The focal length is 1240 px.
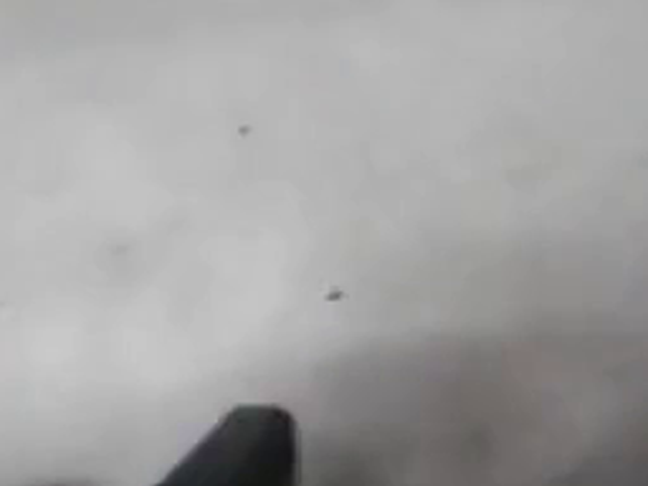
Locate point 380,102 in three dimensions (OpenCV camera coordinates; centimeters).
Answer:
(0.6, -1.4, 12.3)

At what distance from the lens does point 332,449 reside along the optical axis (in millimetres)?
129

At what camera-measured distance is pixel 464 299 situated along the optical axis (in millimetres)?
123

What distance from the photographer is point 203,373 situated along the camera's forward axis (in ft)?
0.43

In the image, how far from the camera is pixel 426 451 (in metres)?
0.13

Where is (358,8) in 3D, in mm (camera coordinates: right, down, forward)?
(3, -23, 122)

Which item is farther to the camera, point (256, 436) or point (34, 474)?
point (34, 474)

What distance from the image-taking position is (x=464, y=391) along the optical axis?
12.5 cm

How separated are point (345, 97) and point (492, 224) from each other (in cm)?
1.9

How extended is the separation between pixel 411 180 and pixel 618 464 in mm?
35

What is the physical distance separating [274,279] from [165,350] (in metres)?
0.01

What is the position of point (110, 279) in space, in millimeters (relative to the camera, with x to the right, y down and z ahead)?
(-22, 4, 133)

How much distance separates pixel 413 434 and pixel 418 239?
0.78 inches

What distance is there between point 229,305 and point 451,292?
2.3 cm

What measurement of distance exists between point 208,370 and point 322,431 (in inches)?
0.52

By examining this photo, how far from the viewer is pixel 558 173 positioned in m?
0.12

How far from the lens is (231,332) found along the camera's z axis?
130 millimetres

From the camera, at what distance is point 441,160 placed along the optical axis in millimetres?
122

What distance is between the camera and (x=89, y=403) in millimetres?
135

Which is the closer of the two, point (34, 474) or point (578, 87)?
point (578, 87)
